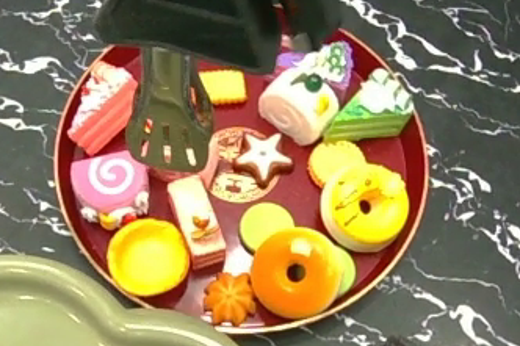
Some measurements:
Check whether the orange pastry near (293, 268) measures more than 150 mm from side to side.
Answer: no
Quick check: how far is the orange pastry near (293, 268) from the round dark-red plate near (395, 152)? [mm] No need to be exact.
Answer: 148 mm
